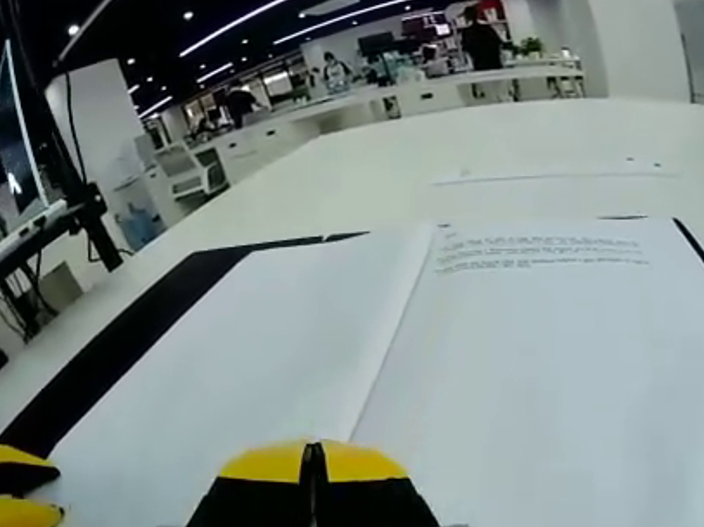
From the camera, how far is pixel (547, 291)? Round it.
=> 16 centimeters
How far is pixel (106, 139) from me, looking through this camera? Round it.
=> 366 centimeters
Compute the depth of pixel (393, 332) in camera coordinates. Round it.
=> 17 centimeters
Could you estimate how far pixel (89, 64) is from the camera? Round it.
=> 337 centimeters
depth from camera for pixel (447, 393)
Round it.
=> 13 centimeters
